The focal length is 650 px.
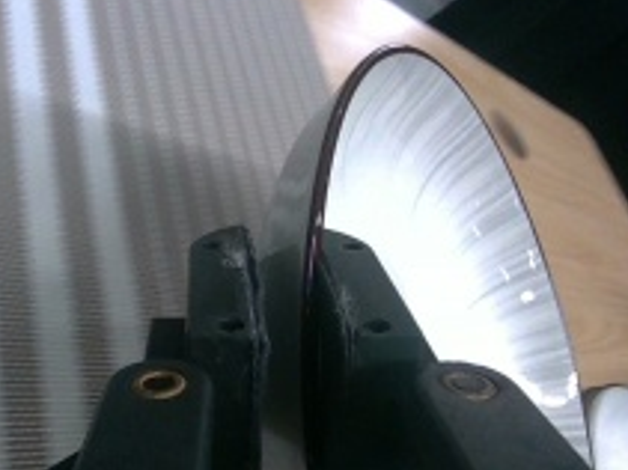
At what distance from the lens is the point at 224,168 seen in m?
0.26

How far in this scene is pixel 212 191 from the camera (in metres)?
0.24

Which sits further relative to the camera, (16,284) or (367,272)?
(16,284)

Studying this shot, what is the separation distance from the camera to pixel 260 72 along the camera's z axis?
1.034 ft

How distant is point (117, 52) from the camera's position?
24.4cm

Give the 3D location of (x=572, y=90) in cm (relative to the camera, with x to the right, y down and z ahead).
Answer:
(59.6, -33.6, 163.6)

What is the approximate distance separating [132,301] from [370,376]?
12.9 cm

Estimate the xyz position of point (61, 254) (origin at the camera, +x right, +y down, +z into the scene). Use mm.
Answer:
(-73, 5, 179)

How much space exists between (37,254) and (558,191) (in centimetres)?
49.2

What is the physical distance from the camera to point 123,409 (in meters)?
0.07

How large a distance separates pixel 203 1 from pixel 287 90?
0.191 feet

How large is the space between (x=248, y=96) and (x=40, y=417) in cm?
18.4

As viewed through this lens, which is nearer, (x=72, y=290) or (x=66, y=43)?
(x=72, y=290)

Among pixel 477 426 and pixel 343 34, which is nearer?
pixel 477 426

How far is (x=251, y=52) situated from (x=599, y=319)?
327mm

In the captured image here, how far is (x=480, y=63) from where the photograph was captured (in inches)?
23.56

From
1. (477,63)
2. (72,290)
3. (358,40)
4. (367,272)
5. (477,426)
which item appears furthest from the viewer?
(477,63)

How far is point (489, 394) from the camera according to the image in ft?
0.24

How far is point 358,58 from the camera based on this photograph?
16.13 inches

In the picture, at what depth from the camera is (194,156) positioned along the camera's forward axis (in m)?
0.25

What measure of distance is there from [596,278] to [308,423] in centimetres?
50.2

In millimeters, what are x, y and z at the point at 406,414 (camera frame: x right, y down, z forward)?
(10, 20, 74)

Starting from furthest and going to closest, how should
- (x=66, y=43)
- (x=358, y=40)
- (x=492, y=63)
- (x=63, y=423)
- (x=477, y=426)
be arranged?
(x=492, y=63)
(x=358, y=40)
(x=66, y=43)
(x=63, y=423)
(x=477, y=426)
